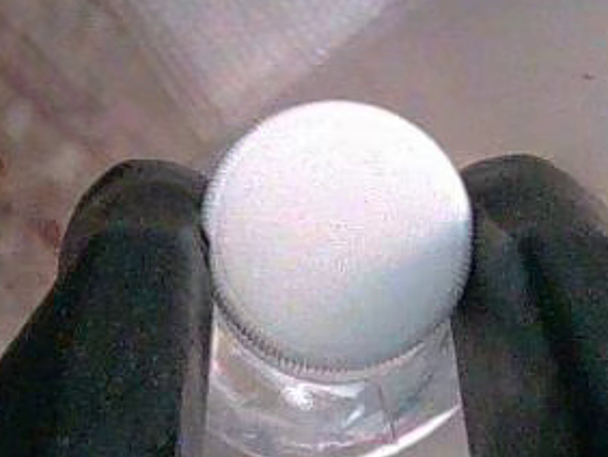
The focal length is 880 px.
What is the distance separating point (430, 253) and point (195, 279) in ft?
0.08

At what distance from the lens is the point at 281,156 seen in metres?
0.09

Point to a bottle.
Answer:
(333, 386)

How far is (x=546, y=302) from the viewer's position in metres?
0.07

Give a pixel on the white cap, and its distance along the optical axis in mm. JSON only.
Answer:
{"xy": [341, 233], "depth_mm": 88}

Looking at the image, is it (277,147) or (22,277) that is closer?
(277,147)

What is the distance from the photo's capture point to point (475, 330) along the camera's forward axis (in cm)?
9.1

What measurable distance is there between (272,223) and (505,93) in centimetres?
56.4

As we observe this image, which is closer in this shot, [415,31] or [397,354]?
[397,354]

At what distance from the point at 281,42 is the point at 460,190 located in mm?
564

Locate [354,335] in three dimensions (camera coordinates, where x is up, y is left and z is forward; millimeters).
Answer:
(-10, -5, 86)

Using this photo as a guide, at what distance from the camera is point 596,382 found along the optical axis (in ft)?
0.21

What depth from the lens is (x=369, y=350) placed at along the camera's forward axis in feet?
0.28

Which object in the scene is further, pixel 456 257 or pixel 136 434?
pixel 456 257

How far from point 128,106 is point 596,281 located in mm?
629

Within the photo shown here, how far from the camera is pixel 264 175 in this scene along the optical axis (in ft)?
0.29

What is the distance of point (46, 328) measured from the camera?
0.220 ft

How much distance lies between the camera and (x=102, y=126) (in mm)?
680

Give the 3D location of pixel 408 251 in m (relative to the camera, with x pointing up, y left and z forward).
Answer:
(-0.002, -0.010, 0.087)
